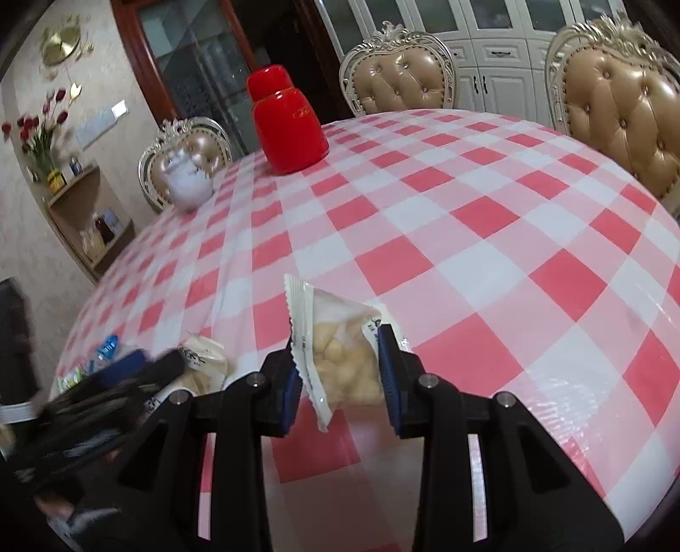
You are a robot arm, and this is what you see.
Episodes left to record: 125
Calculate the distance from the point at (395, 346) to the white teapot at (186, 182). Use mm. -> 624 millimetres
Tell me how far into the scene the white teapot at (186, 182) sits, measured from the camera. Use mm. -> 522 millimetres
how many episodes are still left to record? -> There are 125 episodes left to record.
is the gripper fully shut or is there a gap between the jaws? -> It's partly open, with a gap between the jaws.
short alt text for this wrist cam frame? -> Gripper holding a snack packet over a dining table
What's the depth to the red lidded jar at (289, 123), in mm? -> 437 millimetres
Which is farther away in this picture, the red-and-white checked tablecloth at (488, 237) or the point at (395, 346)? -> the red-and-white checked tablecloth at (488, 237)
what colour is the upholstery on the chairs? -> Tan or golden brown
